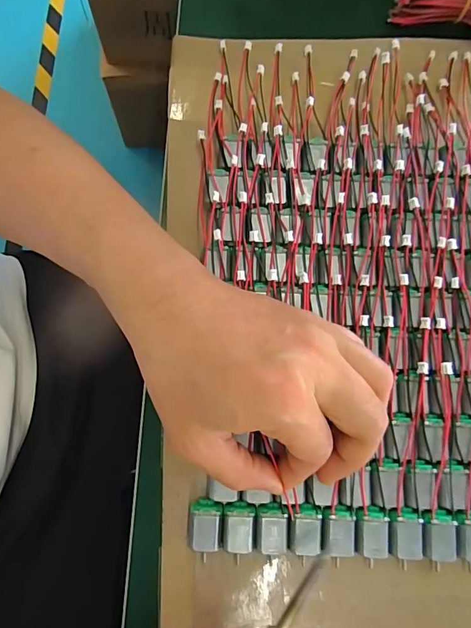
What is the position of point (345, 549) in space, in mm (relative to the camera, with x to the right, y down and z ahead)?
(63, 135, 234)

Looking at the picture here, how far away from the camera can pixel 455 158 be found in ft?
0.926

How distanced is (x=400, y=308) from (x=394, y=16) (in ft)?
0.775

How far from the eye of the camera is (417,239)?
0.276m

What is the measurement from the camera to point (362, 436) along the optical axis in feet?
0.658

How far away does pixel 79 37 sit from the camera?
4.361 ft

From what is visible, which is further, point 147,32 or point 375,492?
point 147,32

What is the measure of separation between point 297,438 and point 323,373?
3.1 cm

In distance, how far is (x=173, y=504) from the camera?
0.813ft

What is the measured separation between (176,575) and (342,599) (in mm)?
100

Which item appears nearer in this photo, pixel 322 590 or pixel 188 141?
pixel 322 590

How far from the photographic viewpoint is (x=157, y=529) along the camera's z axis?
246mm

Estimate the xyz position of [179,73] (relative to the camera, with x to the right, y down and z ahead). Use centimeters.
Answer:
(-4.3, -18.5, 31.0)

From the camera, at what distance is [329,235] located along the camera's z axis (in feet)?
0.896

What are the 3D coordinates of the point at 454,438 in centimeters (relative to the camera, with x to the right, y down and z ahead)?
(13.3, 7.6, 24.9)

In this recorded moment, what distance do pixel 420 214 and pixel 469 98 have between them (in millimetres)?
128

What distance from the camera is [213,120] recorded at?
0.958 ft

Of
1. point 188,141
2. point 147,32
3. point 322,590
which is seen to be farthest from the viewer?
point 147,32

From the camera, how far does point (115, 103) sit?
94.9cm

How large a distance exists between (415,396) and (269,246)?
0.132m

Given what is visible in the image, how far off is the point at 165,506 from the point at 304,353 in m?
0.142

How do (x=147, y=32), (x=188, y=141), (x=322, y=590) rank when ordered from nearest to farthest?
(x=322, y=590), (x=188, y=141), (x=147, y=32)
